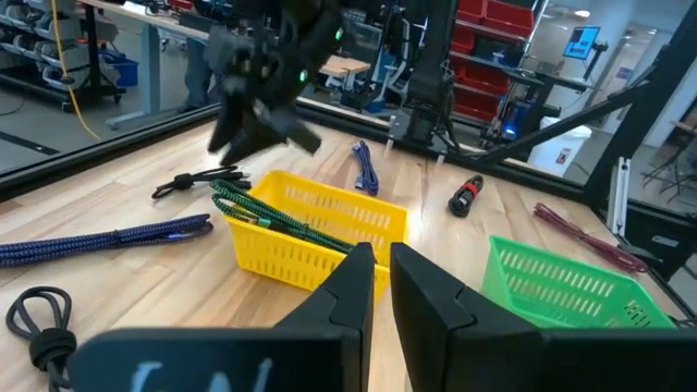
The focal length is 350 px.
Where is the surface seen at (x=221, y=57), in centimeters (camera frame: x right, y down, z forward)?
(-12.4, -13.7, 33.6)

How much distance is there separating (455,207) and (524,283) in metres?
0.180

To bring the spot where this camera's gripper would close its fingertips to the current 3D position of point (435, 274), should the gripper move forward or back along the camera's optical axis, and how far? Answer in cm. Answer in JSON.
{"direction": "back", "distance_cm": 2.9}

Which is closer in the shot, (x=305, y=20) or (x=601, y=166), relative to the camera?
(x=305, y=20)

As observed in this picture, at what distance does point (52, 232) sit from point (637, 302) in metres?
0.547

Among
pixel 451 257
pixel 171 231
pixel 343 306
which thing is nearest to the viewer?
pixel 343 306

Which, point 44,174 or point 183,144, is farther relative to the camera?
point 183,144

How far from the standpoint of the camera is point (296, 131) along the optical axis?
0.351m

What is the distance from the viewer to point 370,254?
0.311 ft

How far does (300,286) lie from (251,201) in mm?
88

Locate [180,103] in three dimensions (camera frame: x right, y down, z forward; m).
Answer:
(-1.441, -0.804, 2.950)

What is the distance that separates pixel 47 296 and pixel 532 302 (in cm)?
43.2

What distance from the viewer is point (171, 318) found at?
26.2 cm

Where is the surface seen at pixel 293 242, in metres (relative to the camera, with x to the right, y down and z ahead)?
(-0.046, 0.034, 0.283)

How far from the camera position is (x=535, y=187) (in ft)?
2.389

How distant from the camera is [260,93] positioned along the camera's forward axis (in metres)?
0.363

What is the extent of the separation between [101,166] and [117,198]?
0.081 meters

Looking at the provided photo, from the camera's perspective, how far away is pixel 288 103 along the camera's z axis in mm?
389

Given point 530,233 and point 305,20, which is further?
point 530,233

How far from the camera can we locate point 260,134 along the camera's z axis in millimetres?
380

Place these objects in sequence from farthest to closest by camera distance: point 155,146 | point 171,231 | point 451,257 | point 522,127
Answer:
point 522,127, point 155,146, point 451,257, point 171,231

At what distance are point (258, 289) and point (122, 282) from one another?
0.350 feet

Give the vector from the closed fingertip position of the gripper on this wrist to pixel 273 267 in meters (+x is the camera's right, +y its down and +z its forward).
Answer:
(-0.077, 0.040, 0.195)

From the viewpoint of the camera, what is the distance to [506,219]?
1.857 ft

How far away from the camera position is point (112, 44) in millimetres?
3178

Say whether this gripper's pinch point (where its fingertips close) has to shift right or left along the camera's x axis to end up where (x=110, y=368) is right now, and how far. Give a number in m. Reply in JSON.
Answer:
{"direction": "left", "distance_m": 0.035}

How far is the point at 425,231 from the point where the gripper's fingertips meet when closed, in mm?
370
